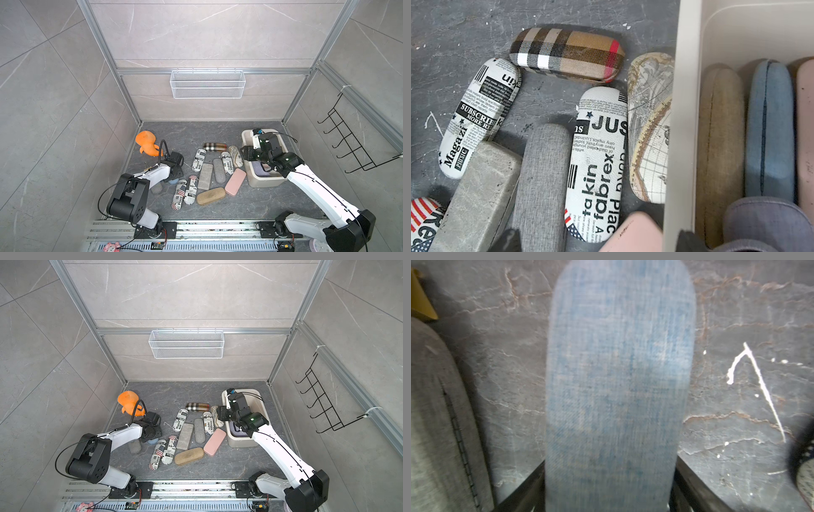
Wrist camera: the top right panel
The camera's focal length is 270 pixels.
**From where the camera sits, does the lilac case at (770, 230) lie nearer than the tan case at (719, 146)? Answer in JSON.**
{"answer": true}

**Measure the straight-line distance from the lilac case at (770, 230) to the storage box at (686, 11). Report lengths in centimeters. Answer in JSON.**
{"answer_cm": 15.5}

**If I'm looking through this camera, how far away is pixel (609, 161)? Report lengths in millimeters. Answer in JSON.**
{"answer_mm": 302}

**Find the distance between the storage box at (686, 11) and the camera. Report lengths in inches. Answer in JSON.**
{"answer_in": 6.6}

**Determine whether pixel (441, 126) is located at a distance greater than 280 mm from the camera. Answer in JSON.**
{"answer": true}

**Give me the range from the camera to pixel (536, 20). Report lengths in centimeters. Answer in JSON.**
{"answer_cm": 40.4}

